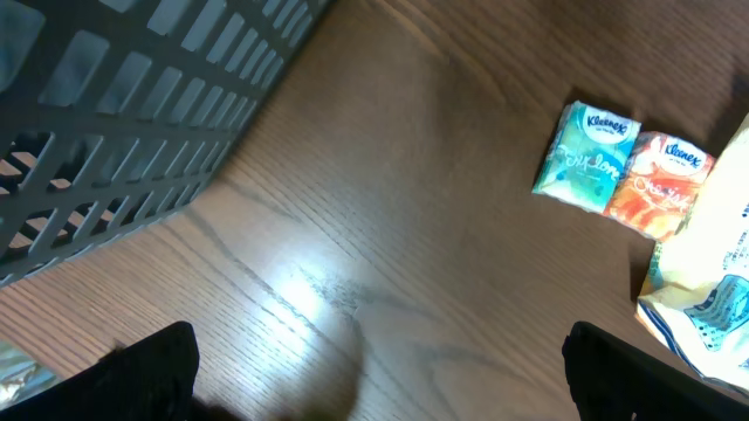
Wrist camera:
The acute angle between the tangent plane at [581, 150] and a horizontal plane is 10°.
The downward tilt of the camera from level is 83°.
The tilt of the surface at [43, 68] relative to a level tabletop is 85°.
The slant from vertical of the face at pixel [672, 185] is 87°.
